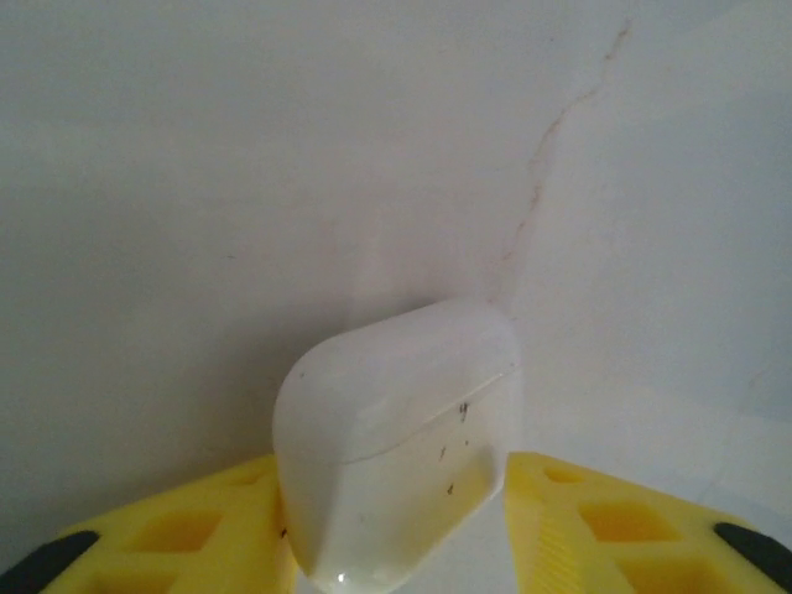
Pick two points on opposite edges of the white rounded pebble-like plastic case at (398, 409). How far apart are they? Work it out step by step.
True size ≈ 4.0 cm
Opposite edges: (383, 320), (423, 558)
Size in the image = √((423 - 383)² + (558 - 320)²) = 241 px
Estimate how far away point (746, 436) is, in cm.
21.6
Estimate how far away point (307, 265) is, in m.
0.094
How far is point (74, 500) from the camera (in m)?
0.075
